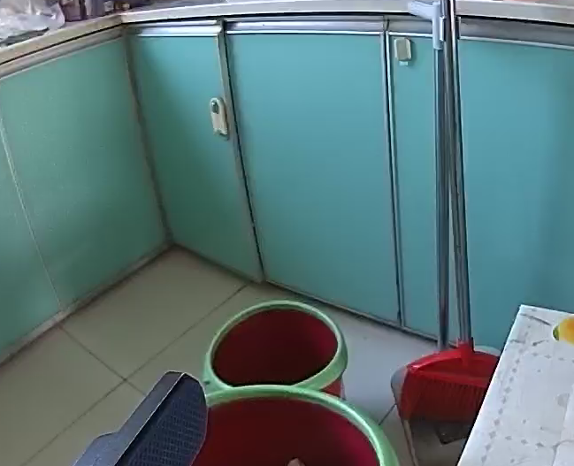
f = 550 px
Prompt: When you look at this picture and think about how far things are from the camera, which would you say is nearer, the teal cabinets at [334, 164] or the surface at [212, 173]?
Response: the teal cabinets at [334, 164]

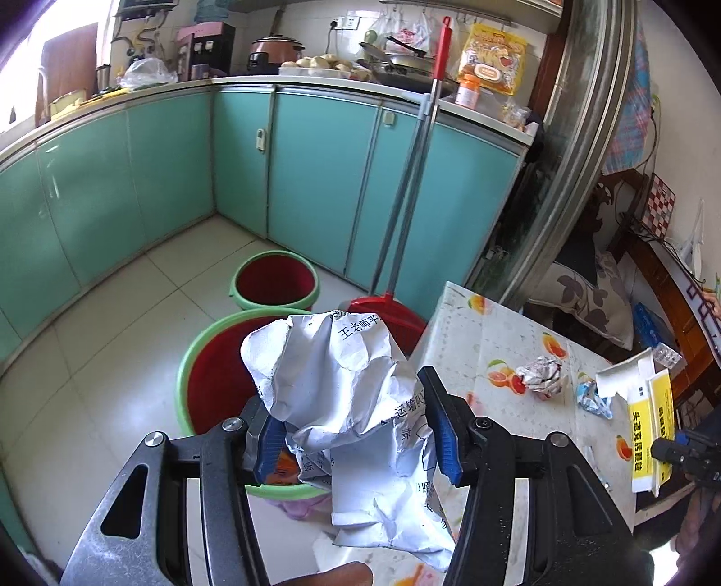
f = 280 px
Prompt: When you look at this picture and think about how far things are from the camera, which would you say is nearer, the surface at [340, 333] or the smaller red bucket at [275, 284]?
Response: the surface at [340, 333]

